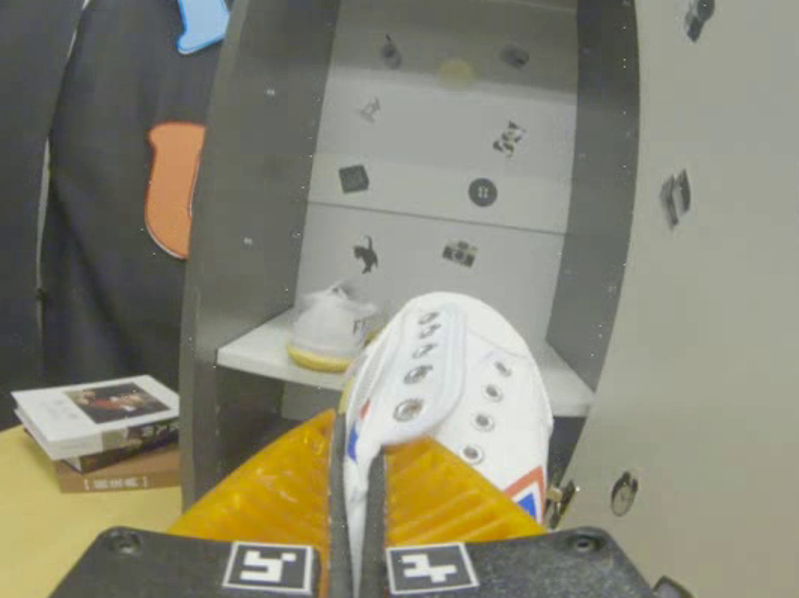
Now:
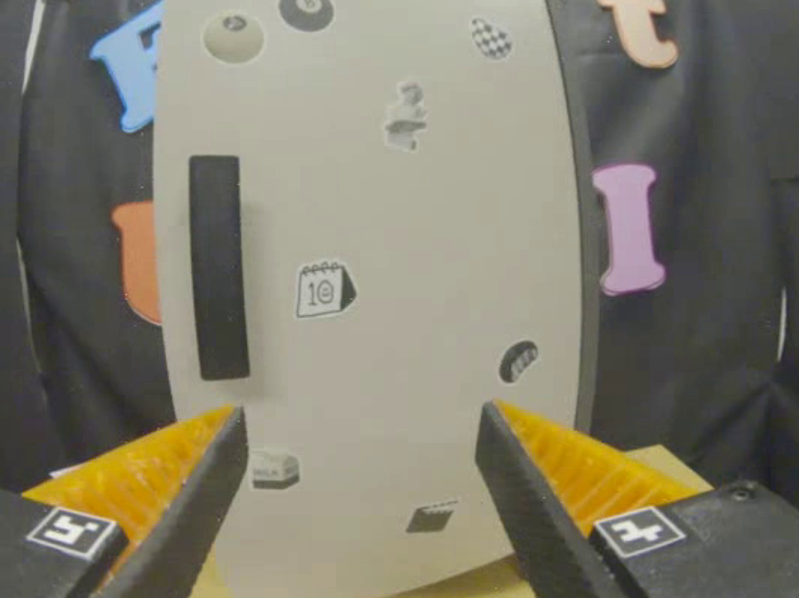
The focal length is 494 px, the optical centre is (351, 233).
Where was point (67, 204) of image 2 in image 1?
[104, 116]
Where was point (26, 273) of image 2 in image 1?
[49, 183]
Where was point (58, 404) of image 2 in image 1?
[52, 323]
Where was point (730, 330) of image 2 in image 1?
hidden
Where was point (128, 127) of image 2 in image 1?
[185, 48]
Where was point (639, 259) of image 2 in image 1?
hidden
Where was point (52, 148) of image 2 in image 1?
[102, 60]
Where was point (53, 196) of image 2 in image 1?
[93, 108]
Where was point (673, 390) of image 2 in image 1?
hidden
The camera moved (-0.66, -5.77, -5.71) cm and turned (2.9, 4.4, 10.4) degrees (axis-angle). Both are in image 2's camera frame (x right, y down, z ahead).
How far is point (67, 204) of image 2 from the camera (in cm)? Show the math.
Same point in image 1: (104, 116)
Lens distortion: too large to triangulate
Estimated depth ≈ 96.4 cm
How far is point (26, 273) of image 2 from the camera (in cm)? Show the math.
Same point in image 1: (49, 183)
Lens distortion: too large to triangulate
Estimated depth ≈ 96.5 cm
